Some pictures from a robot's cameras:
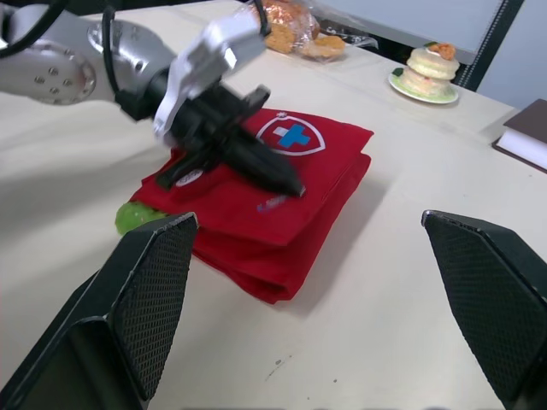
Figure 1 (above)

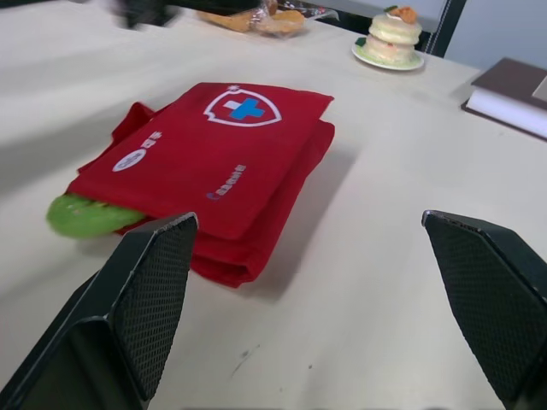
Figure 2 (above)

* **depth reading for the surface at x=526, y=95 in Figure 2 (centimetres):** 42
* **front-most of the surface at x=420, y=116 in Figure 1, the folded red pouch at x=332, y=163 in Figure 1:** folded red pouch at x=332, y=163 in Figure 1
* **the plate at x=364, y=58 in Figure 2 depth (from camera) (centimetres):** 53
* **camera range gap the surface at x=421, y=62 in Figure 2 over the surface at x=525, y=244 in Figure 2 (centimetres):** 47
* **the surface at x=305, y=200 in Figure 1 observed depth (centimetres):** 25
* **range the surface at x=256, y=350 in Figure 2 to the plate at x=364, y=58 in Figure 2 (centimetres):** 49
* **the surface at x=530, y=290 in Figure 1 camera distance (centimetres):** 6
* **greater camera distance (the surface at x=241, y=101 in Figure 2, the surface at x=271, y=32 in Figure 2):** surface at x=271, y=32 in Figure 2
